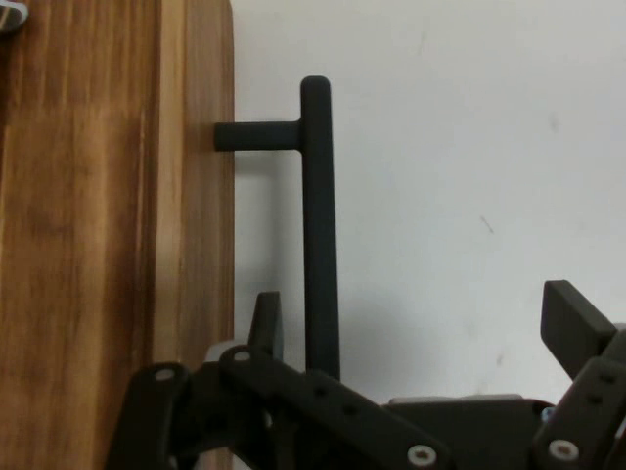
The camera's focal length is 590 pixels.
[INFO] handle position in the image: (x=317, y=226)
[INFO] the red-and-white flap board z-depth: No red-and-white flap board in this image
